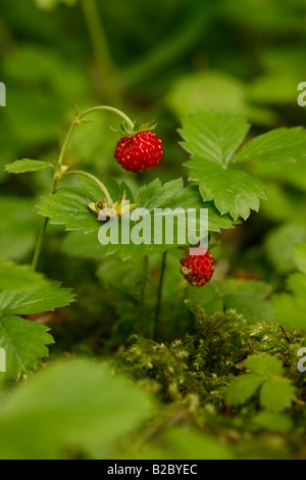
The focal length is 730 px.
In the real world, the longest dimension of the green calyx located at 136,129 is about 0.01 metres.
The estimated depth of the trifoliate leaf located at 146,199 from the camera is 0.19 metres.
Edge to edge, the ripe red strawberry located at 139,151 spans 0.01 metres.
